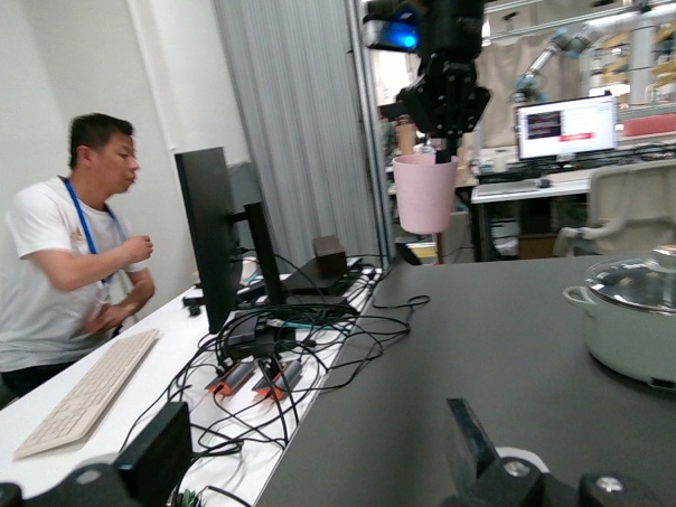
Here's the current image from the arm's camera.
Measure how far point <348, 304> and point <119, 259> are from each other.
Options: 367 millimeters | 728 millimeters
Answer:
728 millimeters
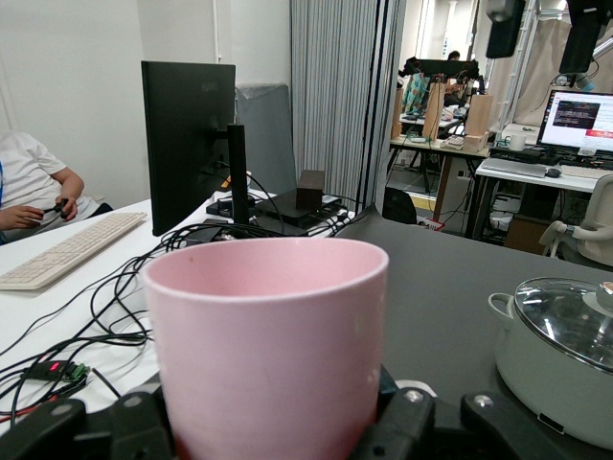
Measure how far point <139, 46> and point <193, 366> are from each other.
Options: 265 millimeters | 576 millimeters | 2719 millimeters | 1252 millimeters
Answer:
2719 millimeters
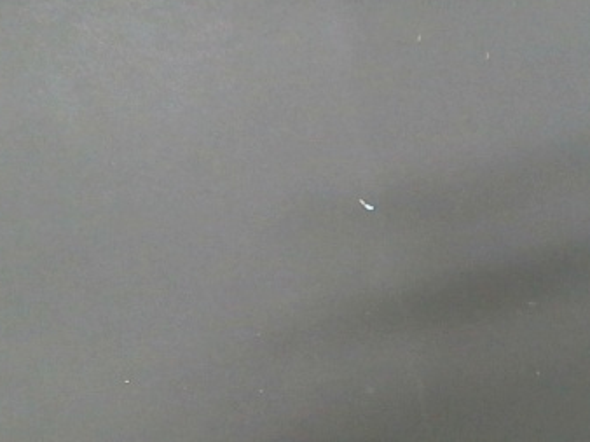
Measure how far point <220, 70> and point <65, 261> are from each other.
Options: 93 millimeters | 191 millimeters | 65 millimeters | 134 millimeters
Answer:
191 millimeters
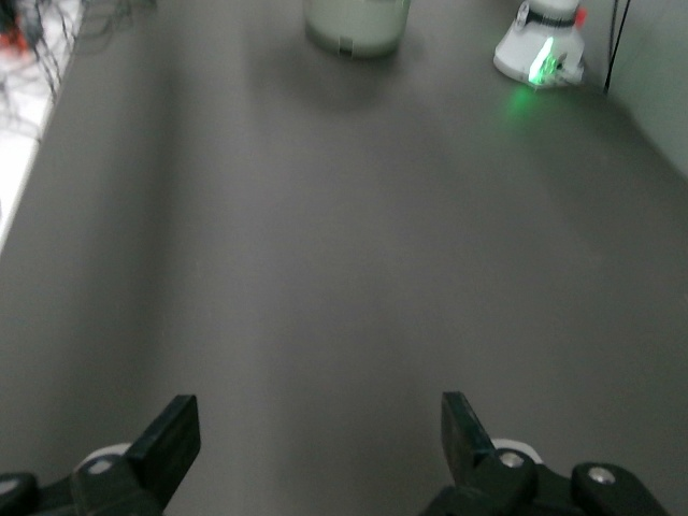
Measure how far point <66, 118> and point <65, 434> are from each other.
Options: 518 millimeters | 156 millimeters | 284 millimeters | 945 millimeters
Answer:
518 millimeters
